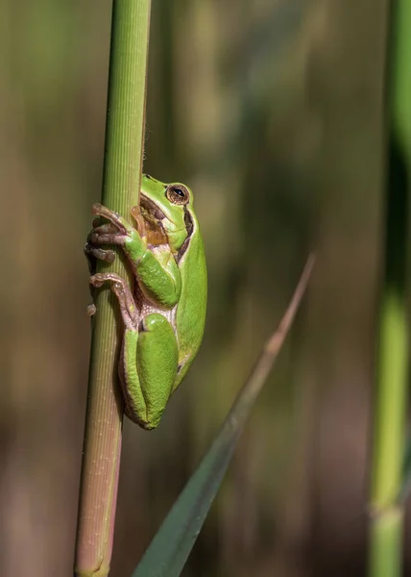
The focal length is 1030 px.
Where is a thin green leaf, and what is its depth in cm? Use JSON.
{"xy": [213, 463], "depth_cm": 16.1}
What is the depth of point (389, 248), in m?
0.177
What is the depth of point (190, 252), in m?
0.217
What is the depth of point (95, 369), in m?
0.157
